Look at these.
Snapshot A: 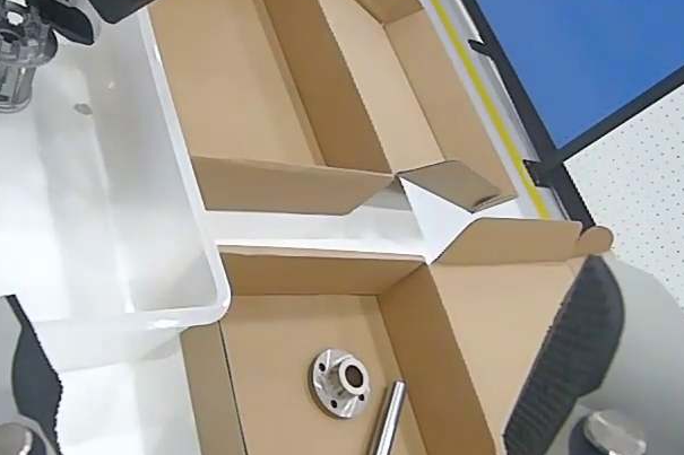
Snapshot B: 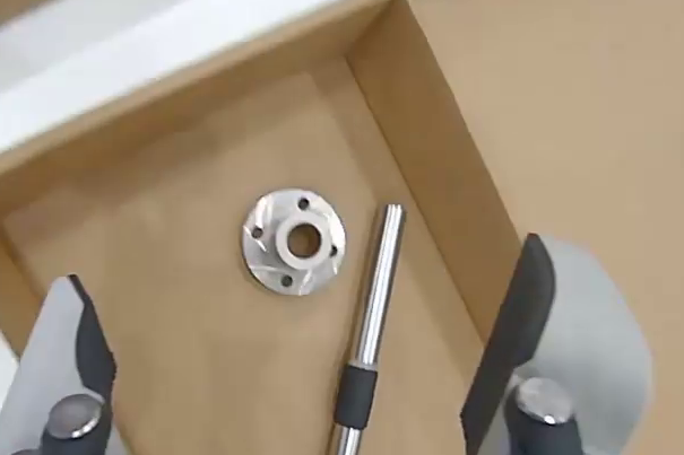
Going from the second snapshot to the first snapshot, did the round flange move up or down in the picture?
Down

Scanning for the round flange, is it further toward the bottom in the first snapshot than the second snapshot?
Yes

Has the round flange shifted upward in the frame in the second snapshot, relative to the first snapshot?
Yes

